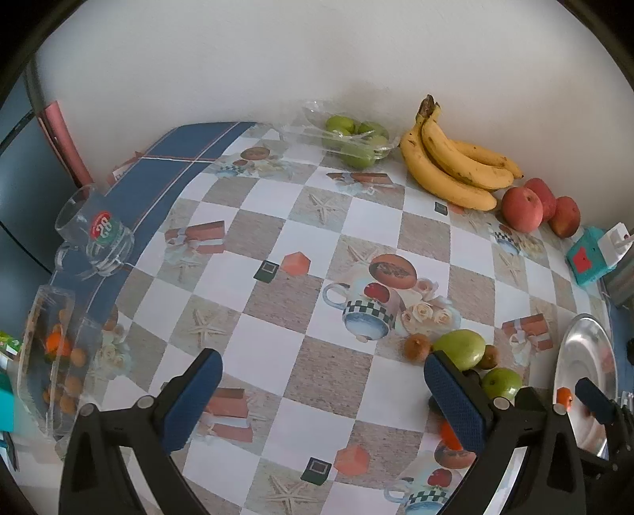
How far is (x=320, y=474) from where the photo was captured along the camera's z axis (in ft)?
0.520

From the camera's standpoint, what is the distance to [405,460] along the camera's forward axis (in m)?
0.163

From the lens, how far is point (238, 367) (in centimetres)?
20.5

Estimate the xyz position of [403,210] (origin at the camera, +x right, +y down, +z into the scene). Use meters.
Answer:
(0.106, -0.088, 0.292)

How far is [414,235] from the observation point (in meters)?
0.274

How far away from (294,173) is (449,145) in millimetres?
227

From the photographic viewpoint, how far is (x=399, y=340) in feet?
0.717

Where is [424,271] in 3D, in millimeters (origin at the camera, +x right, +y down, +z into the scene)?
(115, -9, 252)

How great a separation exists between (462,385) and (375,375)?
136mm

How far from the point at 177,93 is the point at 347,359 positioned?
2.156 feet

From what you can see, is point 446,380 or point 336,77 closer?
point 446,380

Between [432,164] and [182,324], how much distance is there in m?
0.374

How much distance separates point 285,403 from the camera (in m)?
0.191

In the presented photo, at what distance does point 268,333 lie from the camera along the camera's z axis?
22.2cm

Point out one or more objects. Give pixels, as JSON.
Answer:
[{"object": "glass mug", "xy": [94, 234]}]

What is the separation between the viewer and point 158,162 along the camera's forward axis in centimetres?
37.8

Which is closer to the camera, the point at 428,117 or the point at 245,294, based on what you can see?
the point at 245,294

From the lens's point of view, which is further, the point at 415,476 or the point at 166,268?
the point at 166,268
